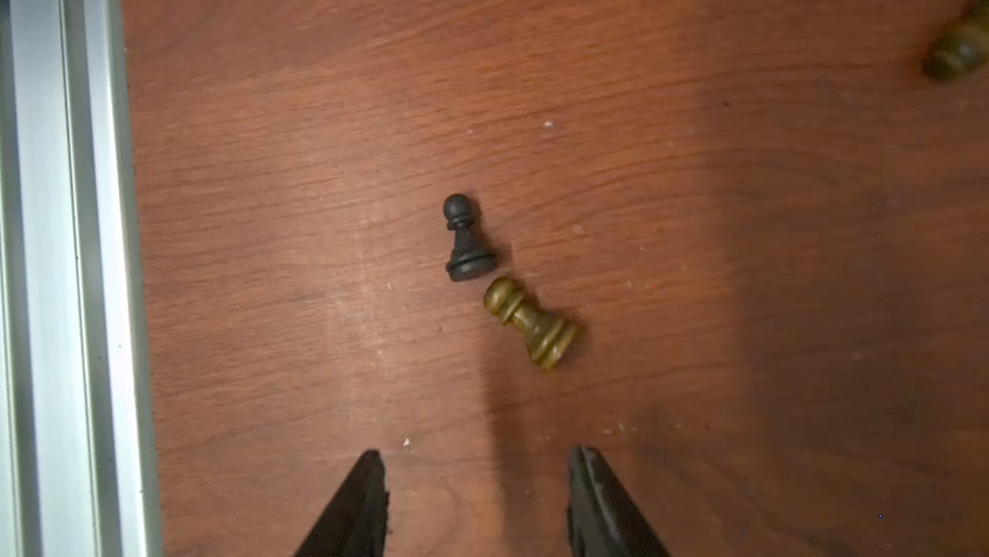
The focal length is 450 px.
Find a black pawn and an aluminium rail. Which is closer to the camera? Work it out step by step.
Black pawn: at (466, 239), depth ≈ 13.2 cm
Aluminium rail: at (33, 242), depth ≈ 16.2 cm
Comparison: 13.2 < 16.2
Answer: black pawn
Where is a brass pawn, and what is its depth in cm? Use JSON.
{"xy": [533, 323], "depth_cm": 13.1}
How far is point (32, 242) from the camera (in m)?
0.16
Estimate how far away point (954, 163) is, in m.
0.13
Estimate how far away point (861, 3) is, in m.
0.13
